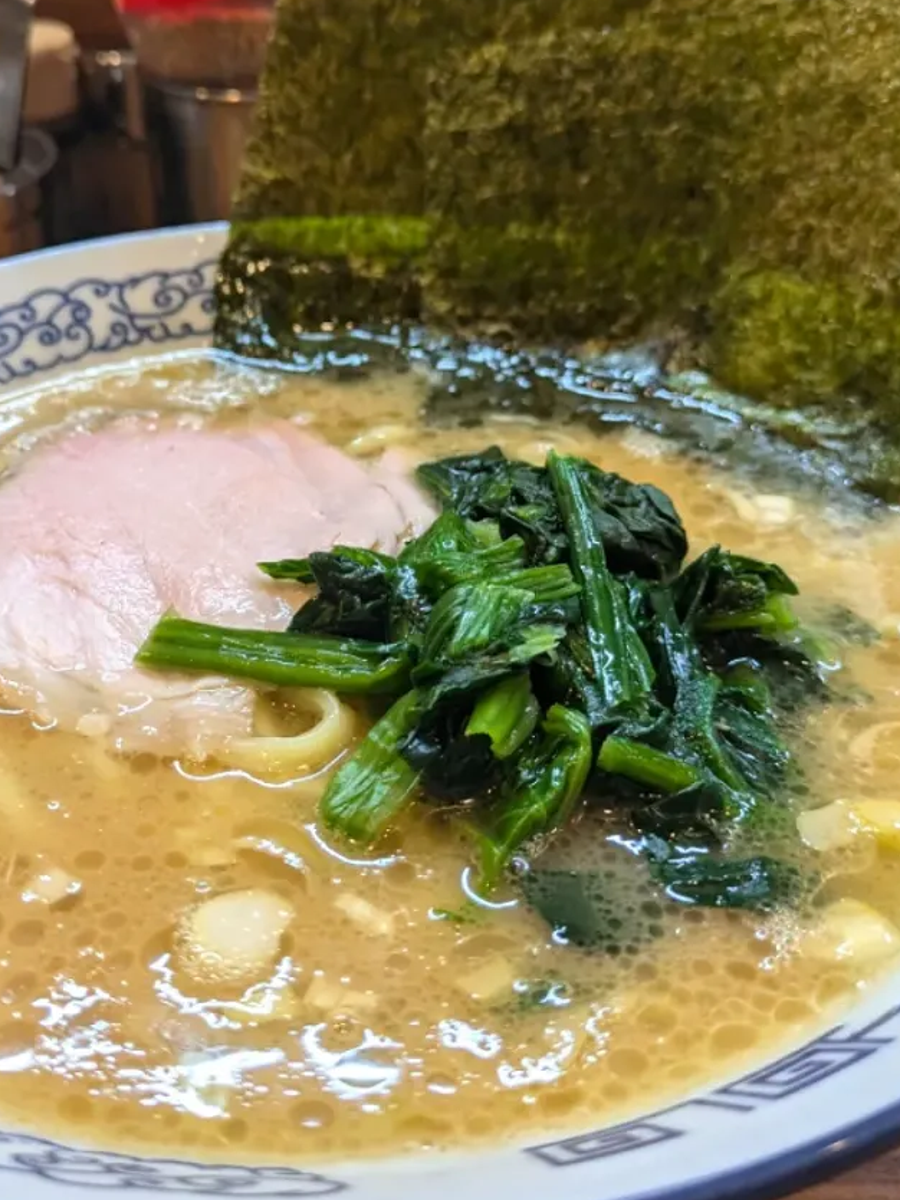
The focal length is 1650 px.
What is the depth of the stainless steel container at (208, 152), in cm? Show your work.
Edges: (201, 85), (201, 221)
Physical size ≈ 3.3 cm
Size in pixels = 221 - 85 = 136 px
Depth = focal length · physical size / size in pixels = 1650 · 3.3 / 136 = 40.0 cm
